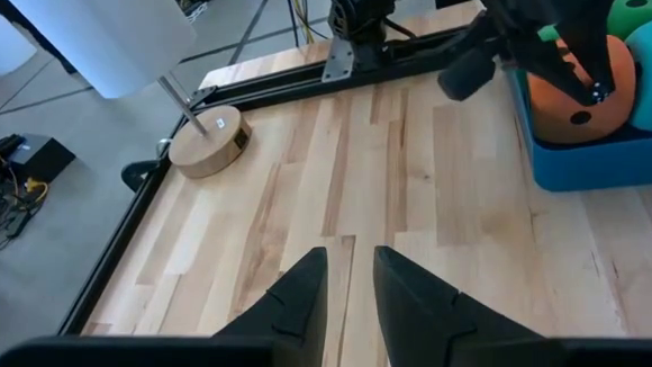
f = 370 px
Forward gap along the gripper's pointing direction between gripper tips and the orange die located at (606, 116) in centimeters?
about 25.3 centimetres
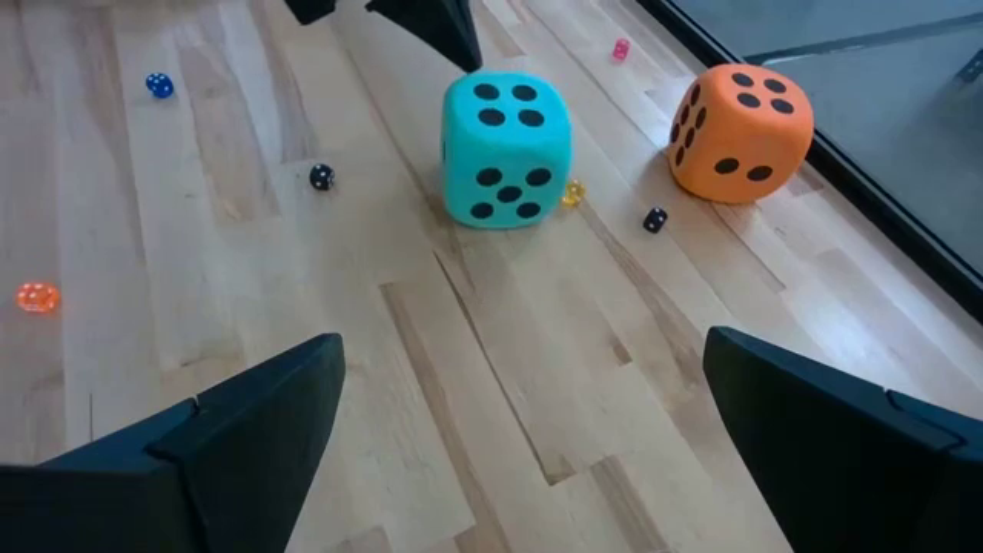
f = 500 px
Forward gap along the gripper's pointing direction between gripper tips and the orange-red die in centimeters?
about 27.2 centimetres
